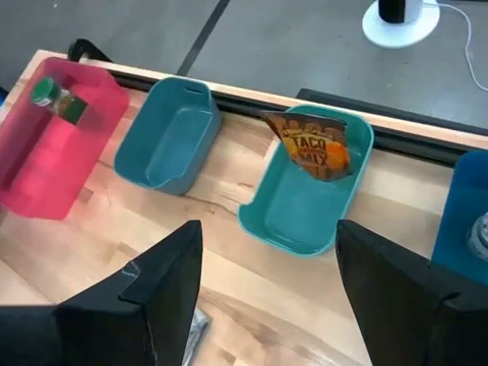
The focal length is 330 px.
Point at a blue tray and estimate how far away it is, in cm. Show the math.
Pixel: (295, 209)
Edge pixels: (270, 161), (352, 197)
Span in pixels = √((352 − 270)² + (197 − 161)²) = 90 px
Physical span ≈ 10.0 cm
Depth = focal length × physical span ÷ span in pixels = 330 × 10.0 ÷ 90 = 36.7 cm
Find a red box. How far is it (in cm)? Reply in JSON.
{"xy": [31, 172], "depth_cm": 59.5}
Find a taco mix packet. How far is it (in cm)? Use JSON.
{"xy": [311, 133], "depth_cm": 30.7}
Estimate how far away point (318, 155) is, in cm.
33.8
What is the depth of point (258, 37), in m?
1.68
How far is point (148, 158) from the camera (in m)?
0.49
